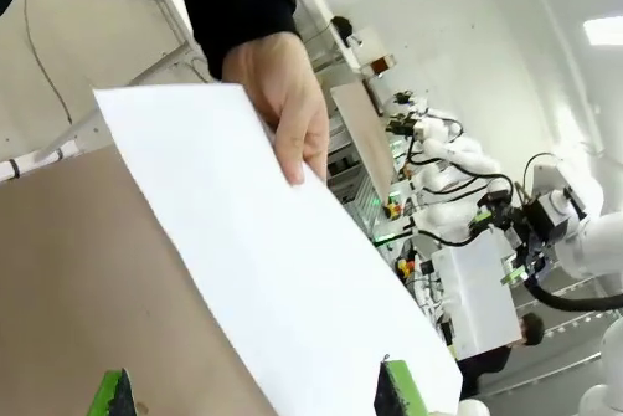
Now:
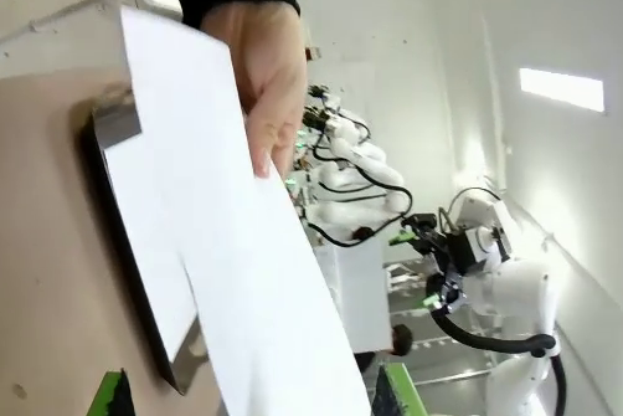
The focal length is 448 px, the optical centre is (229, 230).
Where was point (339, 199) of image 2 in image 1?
[445, 200]
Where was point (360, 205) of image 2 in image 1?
[466, 201]
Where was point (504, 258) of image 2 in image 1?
[581, 216]
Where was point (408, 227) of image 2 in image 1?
[484, 207]
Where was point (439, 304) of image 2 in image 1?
[526, 275]
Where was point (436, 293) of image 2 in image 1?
[522, 265]
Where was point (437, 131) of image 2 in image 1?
[527, 108]
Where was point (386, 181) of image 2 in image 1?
[483, 171]
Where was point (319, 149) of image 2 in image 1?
[414, 155]
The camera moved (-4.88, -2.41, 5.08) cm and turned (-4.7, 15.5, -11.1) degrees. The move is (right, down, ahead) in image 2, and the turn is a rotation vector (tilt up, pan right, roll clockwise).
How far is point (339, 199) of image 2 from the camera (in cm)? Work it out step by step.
In image 1: (445, 200)
Lens distortion: too large to triangulate
Estimated depth ≈ 243.9 cm
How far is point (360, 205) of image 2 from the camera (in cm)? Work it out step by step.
In image 1: (466, 201)
Lens distortion: too large to triangulate
Estimated depth ≈ 232.0 cm
